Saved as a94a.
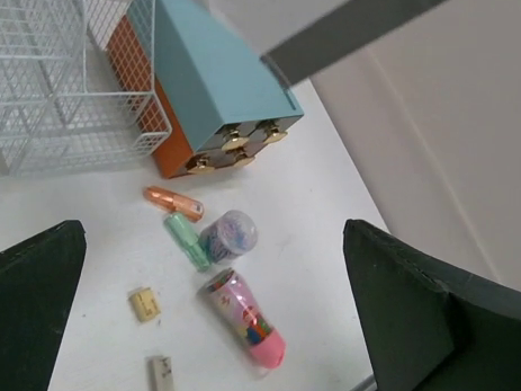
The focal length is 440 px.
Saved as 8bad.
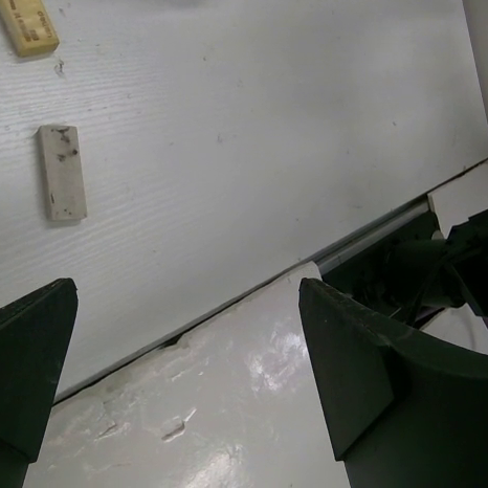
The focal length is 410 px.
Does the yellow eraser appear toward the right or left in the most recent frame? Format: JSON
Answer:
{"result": "left"}
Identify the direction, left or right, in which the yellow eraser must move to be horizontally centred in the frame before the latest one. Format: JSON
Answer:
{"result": "right"}
